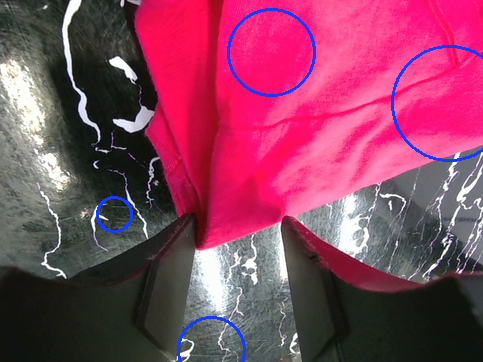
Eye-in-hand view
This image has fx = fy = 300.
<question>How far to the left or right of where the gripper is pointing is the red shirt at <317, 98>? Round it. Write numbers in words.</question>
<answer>Right four centimetres.</answer>
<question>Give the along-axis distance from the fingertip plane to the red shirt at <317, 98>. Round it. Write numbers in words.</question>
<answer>Three centimetres.</answer>
